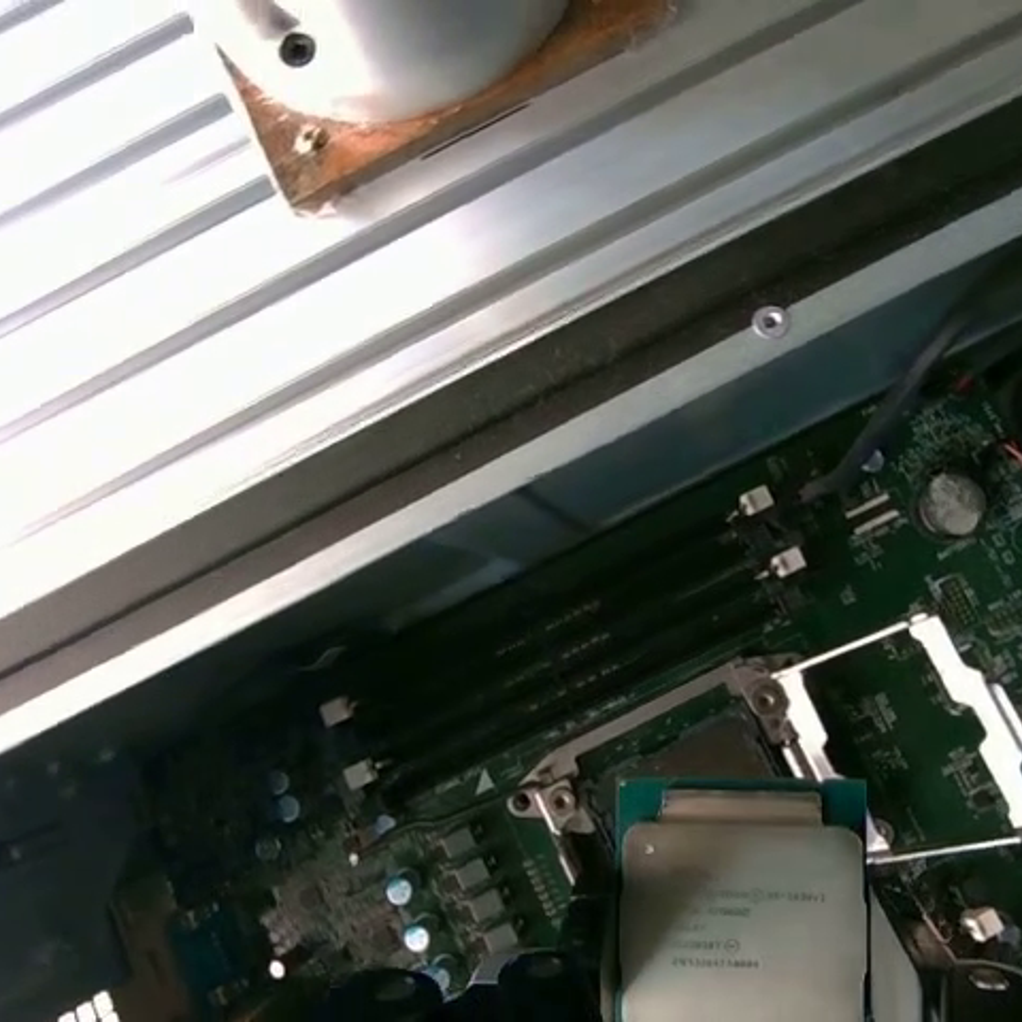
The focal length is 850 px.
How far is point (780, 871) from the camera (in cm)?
13.8
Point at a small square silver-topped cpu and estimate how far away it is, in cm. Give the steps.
Position in the image: (744, 916)
Edges: (620, 921), (867, 921)
Apparent size = 867 - 620 = 247 px
Real size: about 4.0 cm
Distance from the camera = focal length * real size / apparent size = 850 * 4.0 / 247 = 13.8 cm
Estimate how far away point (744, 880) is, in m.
0.138
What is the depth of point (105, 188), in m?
0.280
